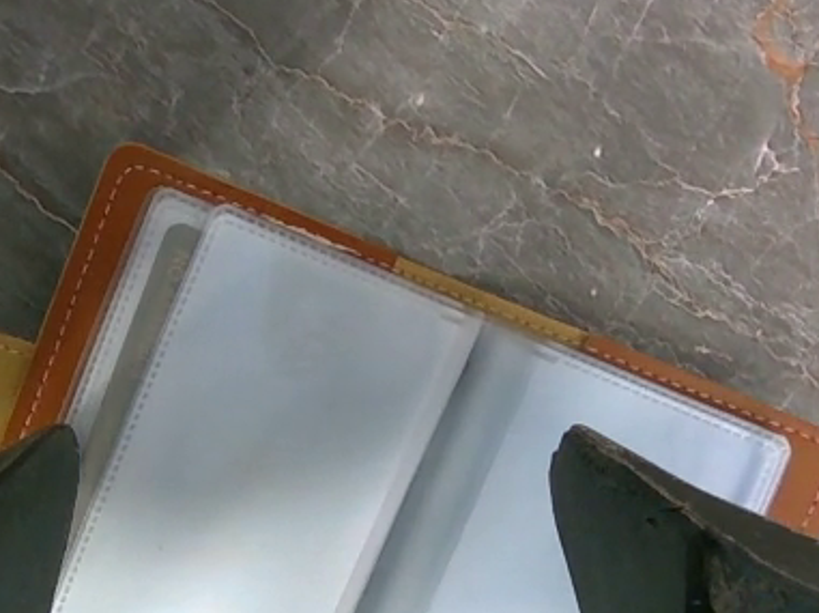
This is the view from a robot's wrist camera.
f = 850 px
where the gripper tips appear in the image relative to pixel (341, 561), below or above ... above
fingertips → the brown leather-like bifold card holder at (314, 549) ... 0.029 m
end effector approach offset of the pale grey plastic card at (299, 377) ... 0.016 m
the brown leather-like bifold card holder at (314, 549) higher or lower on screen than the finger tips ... lower
